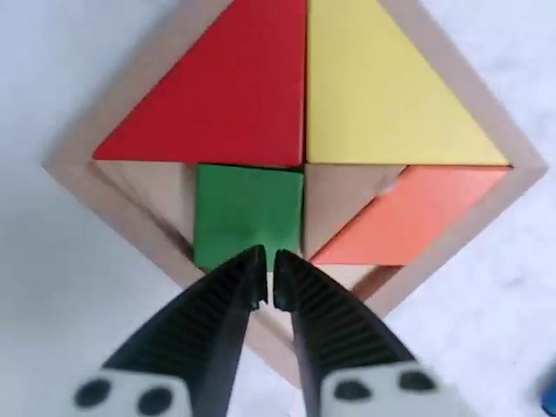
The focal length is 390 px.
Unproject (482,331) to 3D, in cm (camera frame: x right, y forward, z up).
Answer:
(8.8, 16.7, -5.4)

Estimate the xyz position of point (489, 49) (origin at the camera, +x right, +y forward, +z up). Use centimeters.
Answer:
(8.2, 14.9, 5.8)

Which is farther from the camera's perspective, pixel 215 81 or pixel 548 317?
pixel 548 317

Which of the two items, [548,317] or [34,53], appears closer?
[34,53]

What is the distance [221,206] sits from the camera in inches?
5.35

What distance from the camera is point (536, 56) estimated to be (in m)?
0.151

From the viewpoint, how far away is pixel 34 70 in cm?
13.7

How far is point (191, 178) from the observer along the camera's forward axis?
139mm

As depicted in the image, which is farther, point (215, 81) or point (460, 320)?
point (460, 320)

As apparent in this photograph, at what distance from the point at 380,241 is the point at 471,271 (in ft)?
0.170

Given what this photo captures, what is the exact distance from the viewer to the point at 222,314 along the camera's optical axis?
0.100 metres

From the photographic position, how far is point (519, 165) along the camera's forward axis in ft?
0.446

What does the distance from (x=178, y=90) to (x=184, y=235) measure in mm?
51

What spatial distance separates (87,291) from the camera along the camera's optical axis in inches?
5.89

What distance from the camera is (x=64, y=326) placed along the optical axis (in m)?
0.151

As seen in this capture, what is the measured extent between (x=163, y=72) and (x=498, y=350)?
6.81 inches

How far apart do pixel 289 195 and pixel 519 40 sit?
4.19 inches
